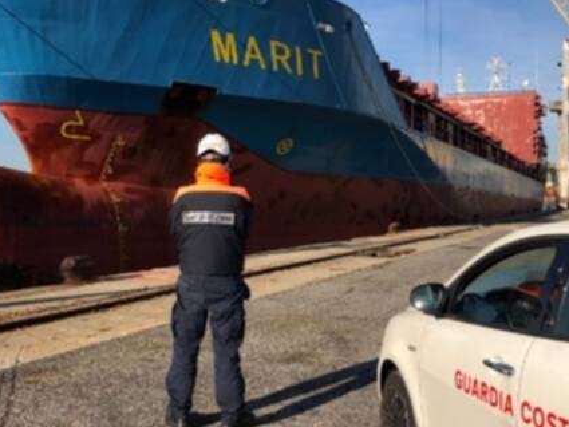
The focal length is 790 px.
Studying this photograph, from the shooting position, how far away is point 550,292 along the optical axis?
2.98 m

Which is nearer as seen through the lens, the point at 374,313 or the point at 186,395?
the point at 186,395

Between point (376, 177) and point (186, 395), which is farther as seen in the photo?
point (376, 177)

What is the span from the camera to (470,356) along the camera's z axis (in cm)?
323

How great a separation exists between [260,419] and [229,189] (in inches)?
57.4

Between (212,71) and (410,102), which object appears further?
(410,102)

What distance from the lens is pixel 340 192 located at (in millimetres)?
18544

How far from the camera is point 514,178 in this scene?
4421 cm

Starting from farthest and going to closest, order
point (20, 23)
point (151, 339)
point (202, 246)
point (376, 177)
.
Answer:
point (376, 177) → point (20, 23) → point (151, 339) → point (202, 246)

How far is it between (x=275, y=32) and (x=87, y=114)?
416cm

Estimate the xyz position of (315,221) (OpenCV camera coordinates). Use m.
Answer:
(0.70, 0.18, 17.84)

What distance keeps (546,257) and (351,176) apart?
51.4 feet

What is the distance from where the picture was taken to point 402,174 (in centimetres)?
2167

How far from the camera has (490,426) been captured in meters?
3.00

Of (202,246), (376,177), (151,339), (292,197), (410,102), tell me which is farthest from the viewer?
(410,102)

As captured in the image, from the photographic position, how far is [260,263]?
13.4 meters

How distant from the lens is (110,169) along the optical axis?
14179mm

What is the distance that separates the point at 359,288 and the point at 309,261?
10.2 ft

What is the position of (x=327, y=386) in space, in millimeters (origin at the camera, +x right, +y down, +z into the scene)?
(310, 1247, 5692)

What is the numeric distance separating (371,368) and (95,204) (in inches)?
328

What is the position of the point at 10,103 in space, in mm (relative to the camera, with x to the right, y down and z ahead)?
(-4816, -1929, 13911)

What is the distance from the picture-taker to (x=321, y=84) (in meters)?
16.7

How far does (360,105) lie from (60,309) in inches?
440
